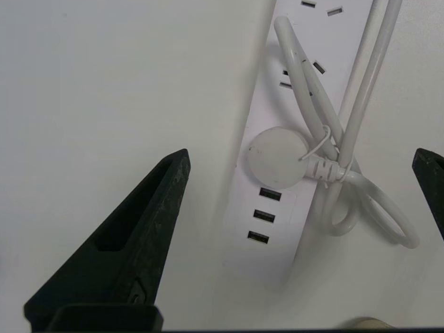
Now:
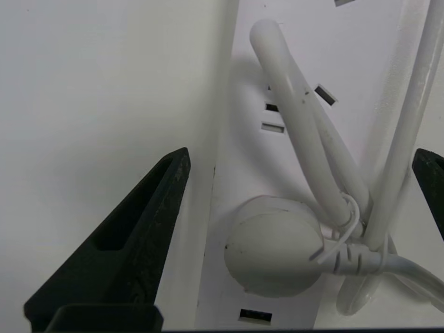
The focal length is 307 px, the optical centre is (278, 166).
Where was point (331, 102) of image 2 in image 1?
[322, 71]
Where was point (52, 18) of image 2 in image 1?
[163, 21]
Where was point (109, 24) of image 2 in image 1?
[195, 25]
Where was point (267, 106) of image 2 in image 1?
[283, 72]
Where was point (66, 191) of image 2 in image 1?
[151, 132]
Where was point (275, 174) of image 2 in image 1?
[284, 114]
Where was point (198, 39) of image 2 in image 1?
[248, 37]
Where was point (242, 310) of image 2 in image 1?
[255, 212]
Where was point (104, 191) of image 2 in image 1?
[174, 134]
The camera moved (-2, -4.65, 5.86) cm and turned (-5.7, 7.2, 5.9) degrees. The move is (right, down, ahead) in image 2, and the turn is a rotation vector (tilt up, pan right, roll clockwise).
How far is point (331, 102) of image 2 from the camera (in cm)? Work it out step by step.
Match in image 1: (322, 71)
Lens distortion: small
Corrected for the turn = (322, 71) rotated by (5.7, -7.2, -5.9) degrees = (272, 35)
Parallax in y = 35 - 102 = -67 px
Pixels from centre = 35 - 166 = -131 px
Depth = (focal length · move down - pixels from centre · move ahead) / parallax = (307 · (-4.65) - (-131) · 5.86) / (-67) = (-1427.55 - (-767.66)) / (-67) = -659.89 / (-67) = 9.8 cm
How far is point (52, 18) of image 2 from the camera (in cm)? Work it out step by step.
Match in image 1: (163, 21)
Lens distortion: small
Corrected for the turn = (163, 21) rotated by (5.7, -7.2, -5.9) degrees = (91, -13)
Parallax in x = 91 - 52 = 39 px
Pixels from centre = 91 - 278 = -187 px
Depth = (focal length · move right - pixels from centre · move ahead) / parallax = (307 · (-2) - (-187) · 5.86) / 39 = (-614 - (-1095.82)) / 39 = 481.82 / 39 = 12.4 cm
